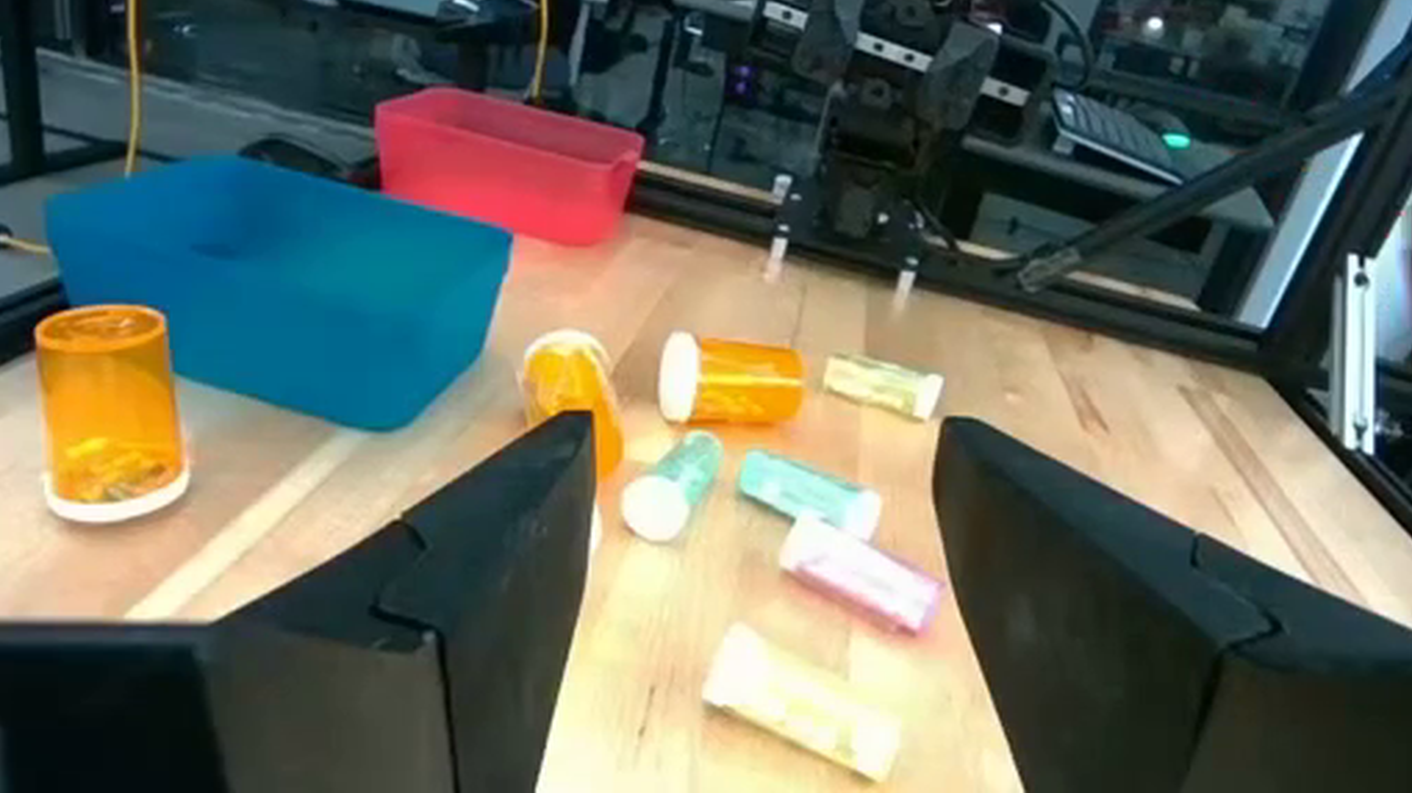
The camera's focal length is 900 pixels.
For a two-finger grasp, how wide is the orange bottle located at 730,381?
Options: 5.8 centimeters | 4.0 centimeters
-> 4.0 centimeters
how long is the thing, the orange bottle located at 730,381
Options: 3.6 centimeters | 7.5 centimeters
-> 7.5 centimeters
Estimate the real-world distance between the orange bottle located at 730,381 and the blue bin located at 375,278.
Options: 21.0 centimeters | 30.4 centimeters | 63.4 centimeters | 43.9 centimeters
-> 21.0 centimeters
